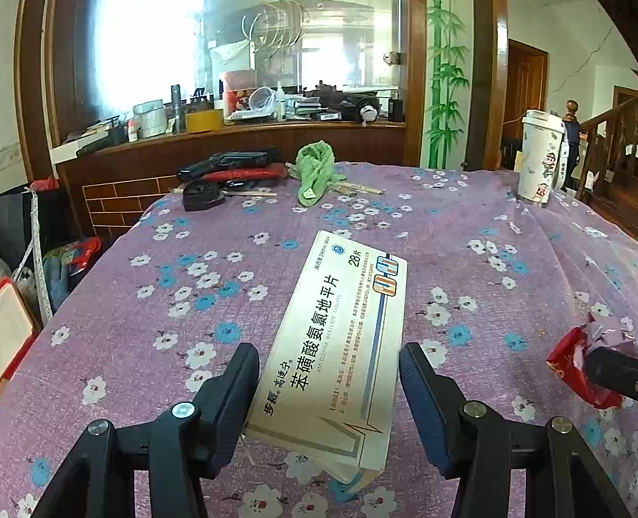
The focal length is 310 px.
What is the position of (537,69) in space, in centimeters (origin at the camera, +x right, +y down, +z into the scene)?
(323.5, -291.2, 310.0)

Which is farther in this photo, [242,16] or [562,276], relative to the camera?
[242,16]

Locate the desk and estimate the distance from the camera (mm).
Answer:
(481, 216), 423 mm

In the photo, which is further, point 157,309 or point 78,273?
point 78,273

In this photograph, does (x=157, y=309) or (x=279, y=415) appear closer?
(x=279, y=415)

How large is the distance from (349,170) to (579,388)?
559 mm

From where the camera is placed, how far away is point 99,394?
164mm

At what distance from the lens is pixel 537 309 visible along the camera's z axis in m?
0.239

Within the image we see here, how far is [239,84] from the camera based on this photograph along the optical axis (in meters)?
0.797

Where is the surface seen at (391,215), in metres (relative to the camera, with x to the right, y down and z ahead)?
(0.101, -0.062, 0.421)

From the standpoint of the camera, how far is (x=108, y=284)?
0.278m

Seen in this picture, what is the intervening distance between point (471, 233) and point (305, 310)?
0.324m

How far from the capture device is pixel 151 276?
0.966 feet

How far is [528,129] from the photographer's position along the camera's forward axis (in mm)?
446

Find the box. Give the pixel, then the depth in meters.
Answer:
[339, 354], 0.116 meters

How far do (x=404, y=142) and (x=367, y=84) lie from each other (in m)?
0.237

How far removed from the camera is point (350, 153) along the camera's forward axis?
76.0 centimetres

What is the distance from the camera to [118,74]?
2.683ft

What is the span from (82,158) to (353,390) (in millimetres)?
1132
